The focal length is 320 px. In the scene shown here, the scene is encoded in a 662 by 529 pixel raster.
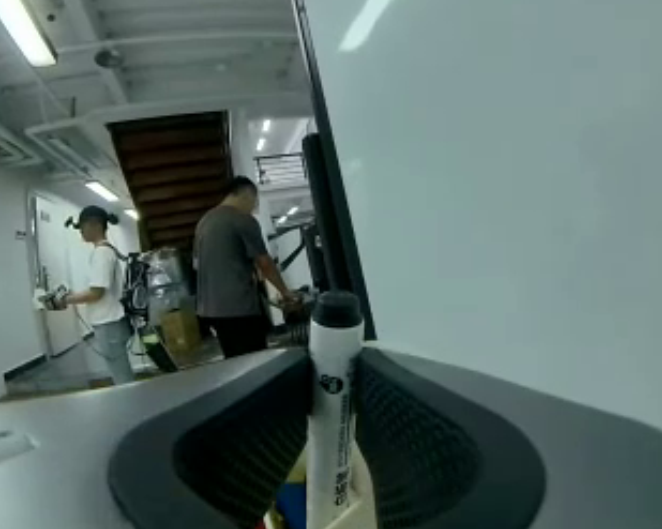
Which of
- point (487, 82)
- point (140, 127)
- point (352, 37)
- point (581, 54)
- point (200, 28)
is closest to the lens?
point (581, 54)

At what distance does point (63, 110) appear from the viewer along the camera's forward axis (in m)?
2.120

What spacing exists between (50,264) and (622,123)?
4.713m

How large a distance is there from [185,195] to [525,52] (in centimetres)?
381.9

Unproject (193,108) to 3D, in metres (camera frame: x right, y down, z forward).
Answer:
(-1.299, -1.412, 2.645)

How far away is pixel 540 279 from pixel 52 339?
454.4 cm

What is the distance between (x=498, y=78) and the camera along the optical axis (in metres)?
0.091

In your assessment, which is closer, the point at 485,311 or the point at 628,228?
the point at 628,228

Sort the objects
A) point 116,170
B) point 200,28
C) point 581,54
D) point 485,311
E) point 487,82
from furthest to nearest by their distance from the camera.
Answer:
point 116,170 > point 200,28 > point 485,311 > point 487,82 > point 581,54

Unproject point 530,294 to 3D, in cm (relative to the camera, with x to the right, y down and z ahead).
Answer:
(7.2, 1.3, 10.7)

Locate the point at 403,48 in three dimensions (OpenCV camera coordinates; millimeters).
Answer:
(34, -101, 128)

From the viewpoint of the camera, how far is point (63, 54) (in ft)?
5.265

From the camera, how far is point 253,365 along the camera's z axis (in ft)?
0.337

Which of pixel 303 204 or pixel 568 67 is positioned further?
pixel 303 204

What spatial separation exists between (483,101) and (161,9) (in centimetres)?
250.7

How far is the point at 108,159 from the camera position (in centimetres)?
321.4

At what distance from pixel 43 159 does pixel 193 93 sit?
1.863 metres

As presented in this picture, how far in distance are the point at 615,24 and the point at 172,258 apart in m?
3.689

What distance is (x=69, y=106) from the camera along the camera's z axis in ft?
7.156

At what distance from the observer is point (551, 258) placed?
0.312ft

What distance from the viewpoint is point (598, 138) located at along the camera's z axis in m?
0.068

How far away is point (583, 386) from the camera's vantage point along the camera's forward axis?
9.3 cm

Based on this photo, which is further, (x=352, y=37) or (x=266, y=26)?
(x=266, y=26)
